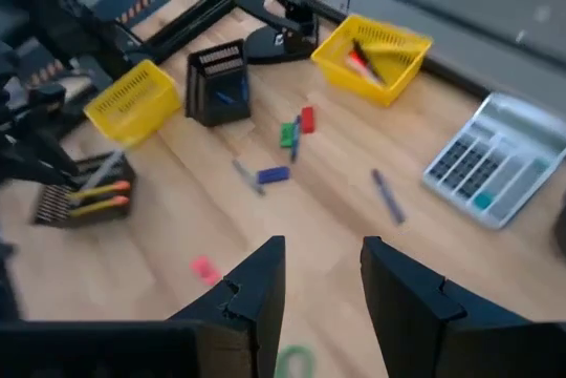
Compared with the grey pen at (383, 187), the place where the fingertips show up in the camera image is lower.
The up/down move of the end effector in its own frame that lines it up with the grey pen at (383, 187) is 106 millimeters down.
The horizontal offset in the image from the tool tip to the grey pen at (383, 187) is 112 millimeters right.
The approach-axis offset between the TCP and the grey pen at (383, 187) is 352 millimeters.
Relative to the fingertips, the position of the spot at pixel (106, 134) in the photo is higher.
